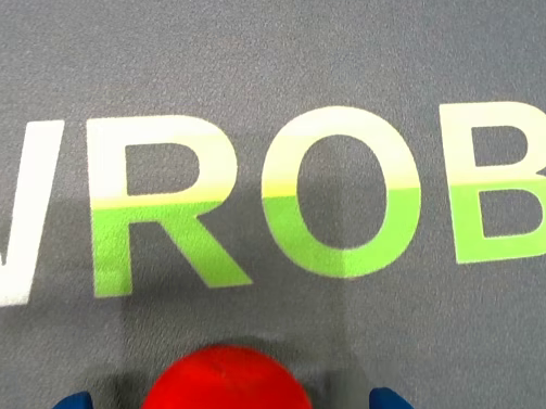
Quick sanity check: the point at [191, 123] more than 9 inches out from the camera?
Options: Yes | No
No
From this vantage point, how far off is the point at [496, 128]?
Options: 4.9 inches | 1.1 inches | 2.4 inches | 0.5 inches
4.9 inches
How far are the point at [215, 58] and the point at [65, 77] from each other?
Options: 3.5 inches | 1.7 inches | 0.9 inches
1.7 inches
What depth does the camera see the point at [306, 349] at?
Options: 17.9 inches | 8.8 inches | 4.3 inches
4.3 inches
